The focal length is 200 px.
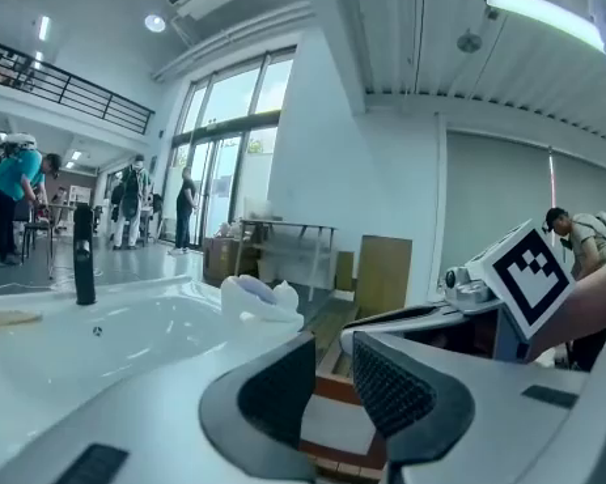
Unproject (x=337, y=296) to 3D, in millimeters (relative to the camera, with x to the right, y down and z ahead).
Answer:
(401, 661, 2321)

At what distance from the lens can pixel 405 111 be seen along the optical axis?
198.5 centimetres

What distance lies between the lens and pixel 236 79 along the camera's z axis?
3553mm

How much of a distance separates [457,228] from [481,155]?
102.7cm

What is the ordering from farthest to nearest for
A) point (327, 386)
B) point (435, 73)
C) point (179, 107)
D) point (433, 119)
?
point (179, 107), point (433, 119), point (435, 73), point (327, 386)

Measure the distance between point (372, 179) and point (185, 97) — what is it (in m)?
5.27

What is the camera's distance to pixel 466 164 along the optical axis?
183.7 cm

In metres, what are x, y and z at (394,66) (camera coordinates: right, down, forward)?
(0.917, -1.899, 1.528)

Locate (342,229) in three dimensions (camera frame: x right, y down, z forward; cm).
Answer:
(48.2, -15.3, 239.5)

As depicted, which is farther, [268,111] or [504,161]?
[268,111]

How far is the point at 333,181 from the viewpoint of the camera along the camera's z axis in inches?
95.64

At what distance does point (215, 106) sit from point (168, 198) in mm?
2346

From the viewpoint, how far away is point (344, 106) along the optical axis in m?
2.33

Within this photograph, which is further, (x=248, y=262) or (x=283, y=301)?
(x=248, y=262)

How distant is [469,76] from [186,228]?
189.23 inches

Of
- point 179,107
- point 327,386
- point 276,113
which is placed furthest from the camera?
point 179,107

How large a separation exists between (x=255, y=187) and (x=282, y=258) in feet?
4.77

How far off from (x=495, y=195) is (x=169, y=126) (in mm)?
6476

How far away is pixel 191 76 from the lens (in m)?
3.92

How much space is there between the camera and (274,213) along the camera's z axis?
2783mm

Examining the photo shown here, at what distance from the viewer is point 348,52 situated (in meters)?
1.31

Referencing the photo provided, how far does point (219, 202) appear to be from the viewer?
361.8cm
